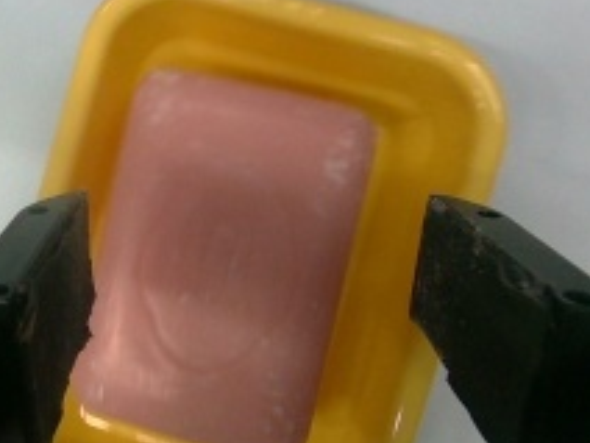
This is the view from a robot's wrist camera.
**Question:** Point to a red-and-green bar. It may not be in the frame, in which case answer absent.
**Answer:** absent

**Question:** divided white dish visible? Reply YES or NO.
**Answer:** NO

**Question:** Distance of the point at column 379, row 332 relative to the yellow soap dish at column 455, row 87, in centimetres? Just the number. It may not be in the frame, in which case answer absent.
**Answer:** 5.6

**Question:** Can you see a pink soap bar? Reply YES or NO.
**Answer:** YES

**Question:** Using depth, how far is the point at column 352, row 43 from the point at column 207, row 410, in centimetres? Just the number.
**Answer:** 8.3

